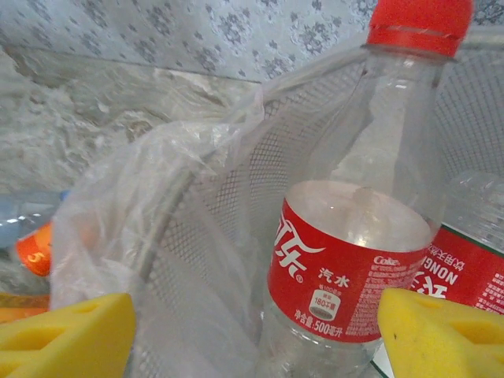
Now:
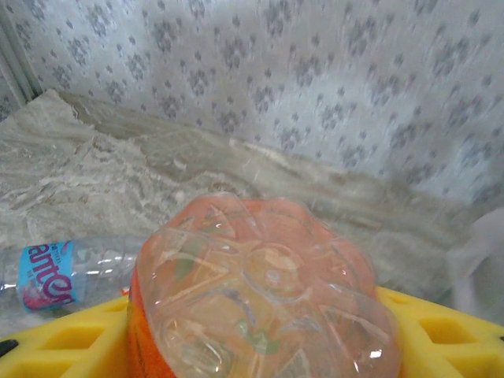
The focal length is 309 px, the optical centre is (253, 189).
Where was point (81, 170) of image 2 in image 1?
[19, 126]
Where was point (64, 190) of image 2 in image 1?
[6, 148]
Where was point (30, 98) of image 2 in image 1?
out of view
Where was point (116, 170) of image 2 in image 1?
[48, 122]
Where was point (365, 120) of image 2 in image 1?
[267, 27]
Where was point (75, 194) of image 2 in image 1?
[13, 150]
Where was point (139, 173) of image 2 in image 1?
[67, 122]
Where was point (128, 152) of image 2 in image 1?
[59, 101]
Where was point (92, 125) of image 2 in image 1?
[30, 77]
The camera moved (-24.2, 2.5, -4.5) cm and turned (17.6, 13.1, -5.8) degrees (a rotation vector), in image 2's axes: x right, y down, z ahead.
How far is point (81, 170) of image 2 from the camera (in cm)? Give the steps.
Same point in image 1: (19, 126)
Lens distortion: small
Corrected for the turn = (19, 126) rotated by (-17.6, -13.1, 5.8) degrees = (-102, 187)
Disparity in x = -102 - 81 = -183 px
Pixels from centre = -102 - 253 = -355 px
Depth = (focal length * move right - pixels from centre * move ahead) / disparity = (309 * (-24.2) - (-355) * (-4.5)) / (-183) = (-7477.8 - 1597.5) / (-183) = -9075.3 / (-183) = 49.6 cm
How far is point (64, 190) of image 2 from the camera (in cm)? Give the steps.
Same point in image 1: (6, 148)
Lens distortion: small
Corrected for the turn = (6, 148) rotated by (-17.6, -13.1, 5.8) degrees = (-133, 210)
Disparity in x = -133 - 64 = -197 px
Pixels from centre = -133 - 253 = -386 px
Depth = (focal length * move right - pixels from centre * move ahead) / disparity = (309 * (-24.2) - (-386) * (-4.5)) / (-197) = (-7477.8 - 1737) / (-197) = -9214.8 / (-197) = 46.8 cm
